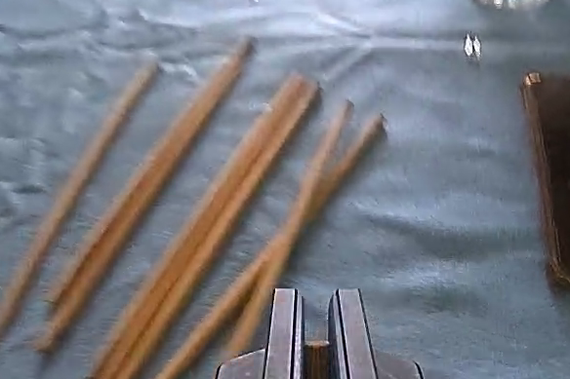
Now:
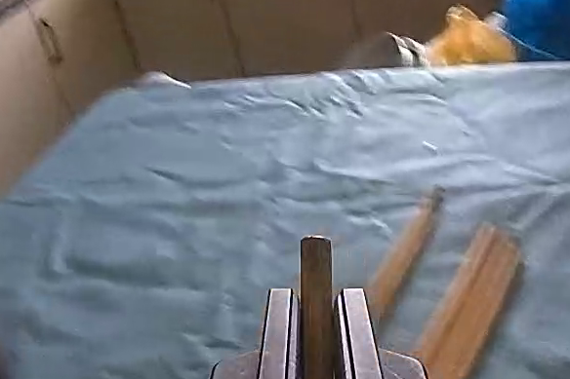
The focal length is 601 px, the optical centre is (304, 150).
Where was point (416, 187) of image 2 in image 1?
[231, 36]
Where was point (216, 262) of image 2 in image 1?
[33, 111]
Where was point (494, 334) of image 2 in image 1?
[282, 178]
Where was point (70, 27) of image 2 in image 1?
out of view
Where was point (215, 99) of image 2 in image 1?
out of view
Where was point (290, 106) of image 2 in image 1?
out of view
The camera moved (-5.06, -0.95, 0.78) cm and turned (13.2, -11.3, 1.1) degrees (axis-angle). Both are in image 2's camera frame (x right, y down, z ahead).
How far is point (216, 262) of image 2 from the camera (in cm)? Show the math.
In image 1: (33, 111)
Lens distortion: too large to triangulate
Depth by eye ~ 42.6 cm
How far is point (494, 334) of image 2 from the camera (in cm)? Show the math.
In image 1: (282, 178)
Lens distortion: too large to triangulate
Depth by eye ~ 32.0 cm
